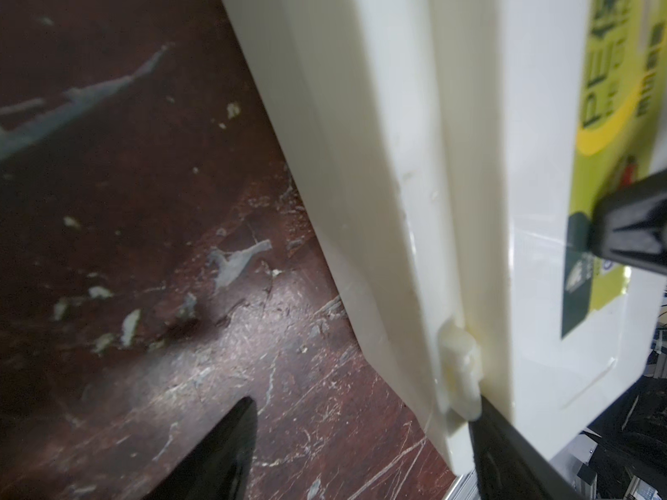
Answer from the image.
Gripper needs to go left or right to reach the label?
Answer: right
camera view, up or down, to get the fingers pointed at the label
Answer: up
